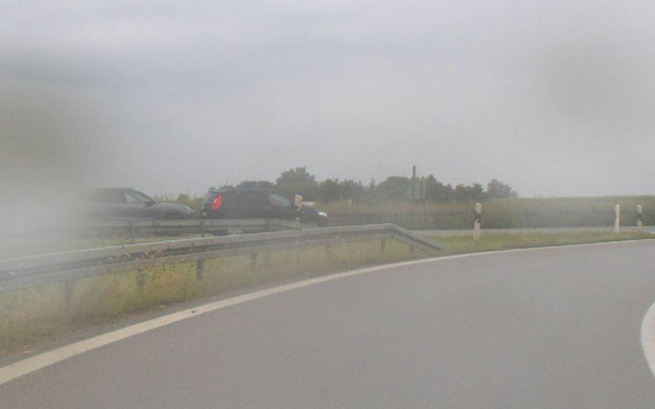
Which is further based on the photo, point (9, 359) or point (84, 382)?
point (9, 359)

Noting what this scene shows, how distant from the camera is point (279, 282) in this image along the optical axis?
17322 millimetres

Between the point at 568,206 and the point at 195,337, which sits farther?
the point at 568,206

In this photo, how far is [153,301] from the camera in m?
13.5

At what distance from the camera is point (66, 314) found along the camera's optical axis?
11444 millimetres

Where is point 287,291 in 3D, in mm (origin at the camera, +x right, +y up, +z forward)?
(-576, -1174, 15794)

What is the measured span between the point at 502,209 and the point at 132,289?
37.1m

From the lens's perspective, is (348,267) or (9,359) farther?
(348,267)

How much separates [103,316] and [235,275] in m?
4.83

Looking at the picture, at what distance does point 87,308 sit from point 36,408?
4683 millimetres

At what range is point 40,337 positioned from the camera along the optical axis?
10.4 metres

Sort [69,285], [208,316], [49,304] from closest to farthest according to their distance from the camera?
[49,304] < [208,316] < [69,285]

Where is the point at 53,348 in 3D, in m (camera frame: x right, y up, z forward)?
(-2.44, -1.22, 9.81)

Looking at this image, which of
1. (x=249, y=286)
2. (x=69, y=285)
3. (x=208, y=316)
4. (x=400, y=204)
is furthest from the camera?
(x=400, y=204)

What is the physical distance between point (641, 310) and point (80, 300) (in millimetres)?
7404

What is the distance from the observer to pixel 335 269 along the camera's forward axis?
1997 centimetres

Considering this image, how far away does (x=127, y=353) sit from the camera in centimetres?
965

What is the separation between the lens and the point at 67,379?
27.4ft

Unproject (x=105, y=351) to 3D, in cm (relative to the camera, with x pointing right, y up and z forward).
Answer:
(-194, -122, 964)

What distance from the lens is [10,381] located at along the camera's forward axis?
8.09 meters

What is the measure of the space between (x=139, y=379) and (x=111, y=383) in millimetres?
205

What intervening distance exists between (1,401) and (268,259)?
12.0 meters

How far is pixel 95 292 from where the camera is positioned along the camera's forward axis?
11.7 metres
